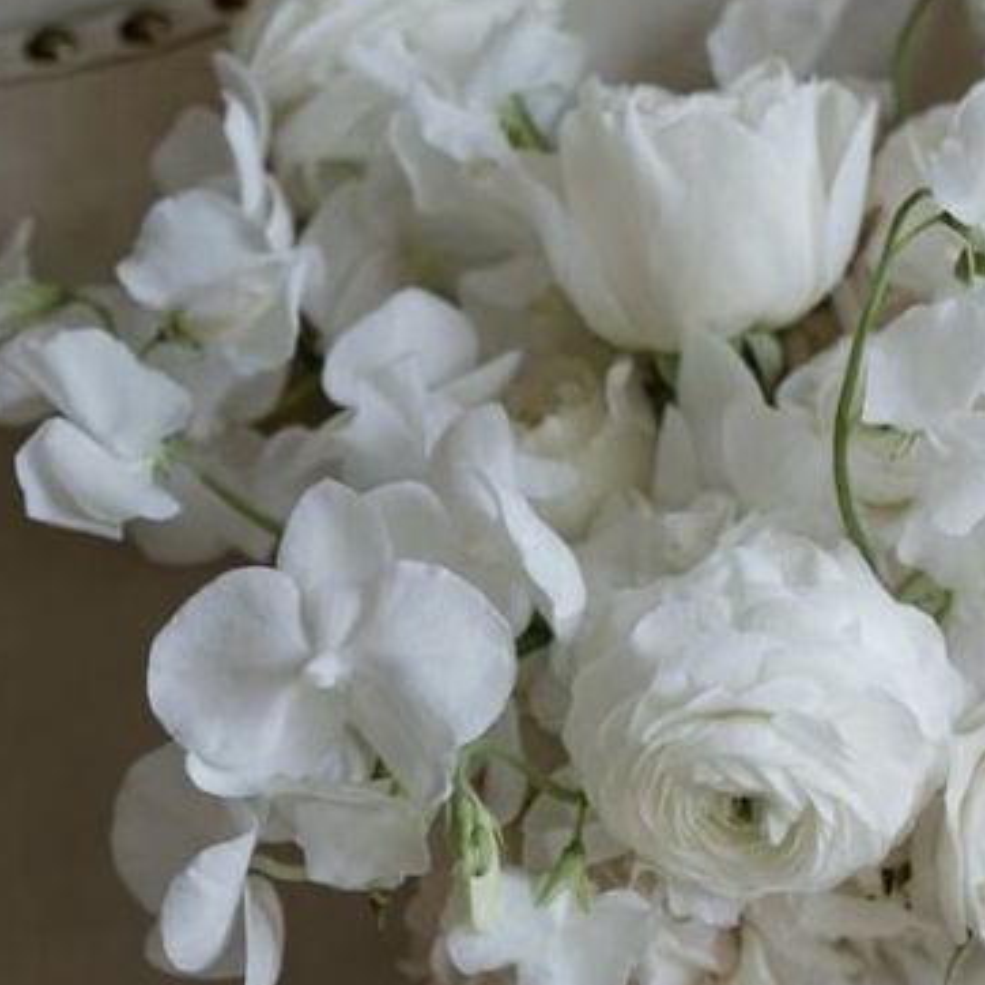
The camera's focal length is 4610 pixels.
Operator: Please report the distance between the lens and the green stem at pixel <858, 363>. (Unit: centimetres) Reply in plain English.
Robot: The green stem at pixel <858, 363> appears at a camera distance of 75.7 centimetres.
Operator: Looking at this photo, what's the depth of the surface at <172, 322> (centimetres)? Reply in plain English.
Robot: The surface at <172, 322> lies at roughly 83.9 centimetres from the camera.
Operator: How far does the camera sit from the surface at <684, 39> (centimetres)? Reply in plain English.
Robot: Seen from the camera, the surface at <684, 39> lies at a depth of 96.8 centimetres.
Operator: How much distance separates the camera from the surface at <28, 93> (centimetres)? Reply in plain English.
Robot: From the lens, the surface at <28, 93> is about 95.3 centimetres away.
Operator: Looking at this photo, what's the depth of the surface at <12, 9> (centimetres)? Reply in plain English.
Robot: From the look of it, the surface at <12, 9> is 95.7 centimetres from the camera.
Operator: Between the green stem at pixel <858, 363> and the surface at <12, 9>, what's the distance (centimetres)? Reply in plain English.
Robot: The actual distance between the green stem at pixel <858, 363> and the surface at <12, 9> is close to 28.0 centimetres.
